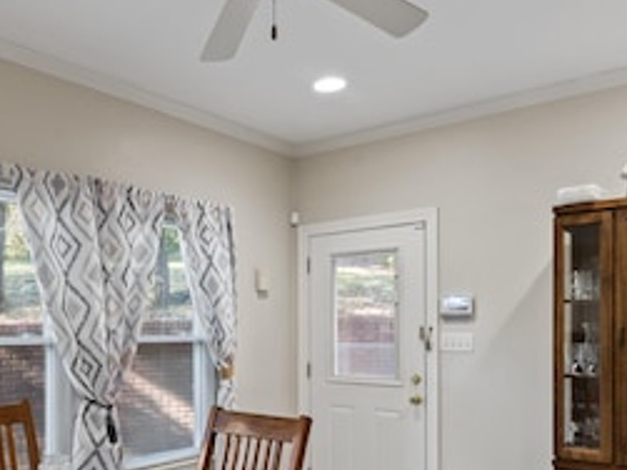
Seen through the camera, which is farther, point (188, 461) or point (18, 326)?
point (188, 461)

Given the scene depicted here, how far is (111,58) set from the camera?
11.0 feet

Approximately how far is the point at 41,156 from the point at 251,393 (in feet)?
6.93

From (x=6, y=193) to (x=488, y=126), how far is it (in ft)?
9.09

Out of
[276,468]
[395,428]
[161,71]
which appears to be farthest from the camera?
[395,428]

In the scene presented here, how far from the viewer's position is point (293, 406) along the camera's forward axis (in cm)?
481

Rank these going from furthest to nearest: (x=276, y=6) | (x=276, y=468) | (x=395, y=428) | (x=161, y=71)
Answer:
(x=395, y=428) → (x=161, y=71) → (x=276, y=6) → (x=276, y=468)

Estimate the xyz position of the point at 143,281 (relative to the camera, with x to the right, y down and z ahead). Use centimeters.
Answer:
(-96, 26, 358)

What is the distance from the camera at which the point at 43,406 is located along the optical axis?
320 centimetres

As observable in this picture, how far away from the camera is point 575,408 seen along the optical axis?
3509 millimetres

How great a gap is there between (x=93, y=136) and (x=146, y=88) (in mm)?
438

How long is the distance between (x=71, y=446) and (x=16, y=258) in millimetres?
1009

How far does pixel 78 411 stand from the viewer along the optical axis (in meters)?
3.23

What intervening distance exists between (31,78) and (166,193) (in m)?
1.00

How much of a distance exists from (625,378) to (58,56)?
10.3 ft

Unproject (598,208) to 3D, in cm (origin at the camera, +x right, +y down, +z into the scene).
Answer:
(132, -9, 350)

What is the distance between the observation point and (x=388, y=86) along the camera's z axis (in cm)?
390

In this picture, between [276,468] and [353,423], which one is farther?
[353,423]

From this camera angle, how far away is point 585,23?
327 cm

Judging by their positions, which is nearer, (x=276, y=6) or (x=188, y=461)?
(x=276, y=6)

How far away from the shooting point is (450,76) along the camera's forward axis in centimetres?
380

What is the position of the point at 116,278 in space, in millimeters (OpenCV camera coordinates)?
(-1069, 239, 3438)

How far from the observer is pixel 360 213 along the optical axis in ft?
15.4
